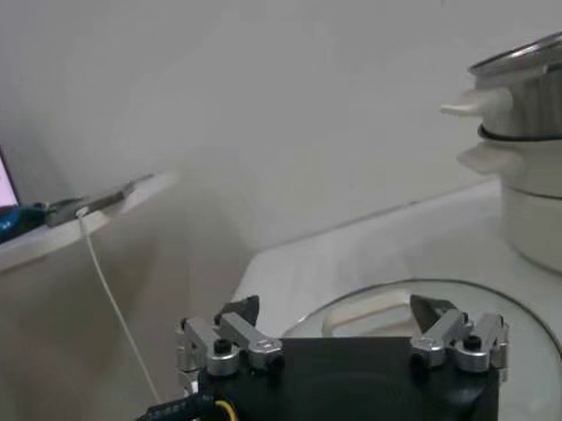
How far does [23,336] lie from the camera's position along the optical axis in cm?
92.7

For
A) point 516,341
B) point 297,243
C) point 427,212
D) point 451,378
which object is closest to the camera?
point 451,378

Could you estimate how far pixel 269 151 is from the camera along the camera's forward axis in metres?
0.710

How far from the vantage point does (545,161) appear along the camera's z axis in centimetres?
31.3

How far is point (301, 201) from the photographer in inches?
28.65

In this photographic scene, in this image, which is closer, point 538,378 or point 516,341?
point 538,378

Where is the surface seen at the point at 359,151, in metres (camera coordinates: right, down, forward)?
(0.145, -0.108, 0.684)

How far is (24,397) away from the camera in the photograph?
38.66 inches

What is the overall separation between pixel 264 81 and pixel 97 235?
470 mm

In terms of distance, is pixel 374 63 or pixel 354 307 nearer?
pixel 354 307

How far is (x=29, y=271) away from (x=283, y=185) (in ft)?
1.983

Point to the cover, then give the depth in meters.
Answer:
(519,333), 0.304 meters

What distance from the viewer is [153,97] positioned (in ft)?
2.348

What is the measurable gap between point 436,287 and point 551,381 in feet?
0.550

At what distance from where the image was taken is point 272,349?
0.518 feet

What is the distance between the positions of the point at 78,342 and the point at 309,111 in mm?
747

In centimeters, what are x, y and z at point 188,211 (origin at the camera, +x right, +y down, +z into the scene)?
(-18.2, 0.1, 76.8)

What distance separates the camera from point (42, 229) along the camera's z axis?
44.0 cm
